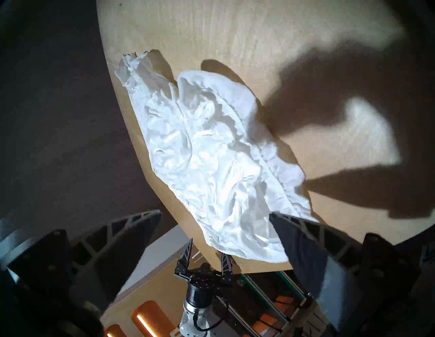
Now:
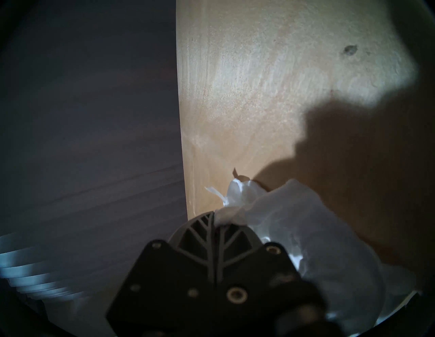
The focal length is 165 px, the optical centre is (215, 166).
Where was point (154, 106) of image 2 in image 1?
[95, 56]
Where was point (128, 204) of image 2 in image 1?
[87, 150]
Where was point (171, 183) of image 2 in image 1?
[122, 126]
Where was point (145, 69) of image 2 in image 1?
[86, 27]
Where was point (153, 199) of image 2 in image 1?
[108, 144]
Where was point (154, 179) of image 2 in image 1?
[105, 124]
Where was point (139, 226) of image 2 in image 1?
[101, 172]
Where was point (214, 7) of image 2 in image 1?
out of view
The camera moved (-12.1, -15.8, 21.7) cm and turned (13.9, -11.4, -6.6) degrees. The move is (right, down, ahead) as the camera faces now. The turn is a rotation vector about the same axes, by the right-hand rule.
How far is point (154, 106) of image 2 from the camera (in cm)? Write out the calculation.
In image 1: (95, 56)
Lens distortion: too large to triangulate
Depth by eye: about 71.1 cm
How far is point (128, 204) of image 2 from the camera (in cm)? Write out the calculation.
In image 1: (87, 150)
Lens distortion: too large to triangulate
Depth by eye: about 98.5 cm
